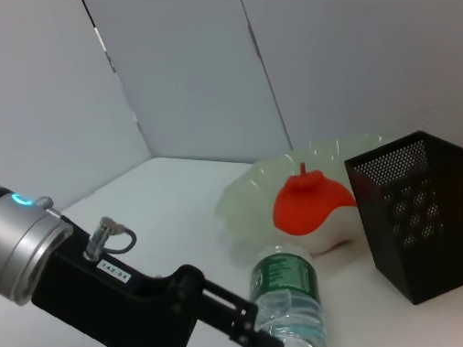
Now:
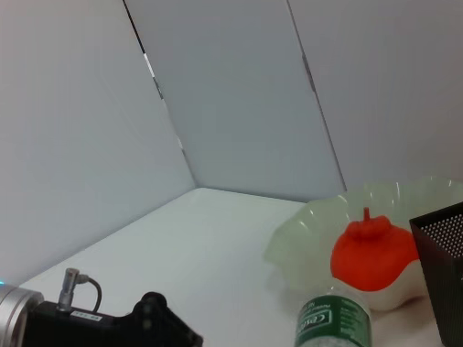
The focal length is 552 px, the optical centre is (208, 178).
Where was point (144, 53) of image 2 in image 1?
[94, 27]
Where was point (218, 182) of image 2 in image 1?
[173, 151]
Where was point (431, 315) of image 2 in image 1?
[364, 247]
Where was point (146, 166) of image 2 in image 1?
[102, 138]
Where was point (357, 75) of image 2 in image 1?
[297, 41]
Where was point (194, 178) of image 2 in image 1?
[150, 149]
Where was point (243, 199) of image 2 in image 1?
[198, 165]
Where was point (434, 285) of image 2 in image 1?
[366, 215]
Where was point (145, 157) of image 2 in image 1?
[101, 130]
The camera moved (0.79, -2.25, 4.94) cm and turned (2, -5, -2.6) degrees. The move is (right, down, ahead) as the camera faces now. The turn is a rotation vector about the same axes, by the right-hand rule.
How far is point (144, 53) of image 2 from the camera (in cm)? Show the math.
Same point in image 1: (94, 27)
Lens distortion: small
Corrected for the turn = (94, 27) rotated by (-2, 5, 2.6) degrees = (151, 46)
Disparity in x = 151 - 144 = 7 px, too small to triangulate
Depth by eye ≈ 100.8 cm
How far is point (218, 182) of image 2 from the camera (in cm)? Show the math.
Same point in image 1: (173, 151)
Lens distortion: small
Corrected for the turn = (173, 151) rotated by (-2, 5, 2.6) degrees = (222, 170)
Disparity in y = 170 - 182 = -12 px
Pixels from centre = 170 - 178 = -8 px
Depth = (focal length · move down - pixels from centre · move ahead) / disparity = (552 · (-2.25) - (-8) · 4.94) / (-12) = (-1242 - (-39.52)) / (-12) = -1202.48 / (-12) = 100.2 cm
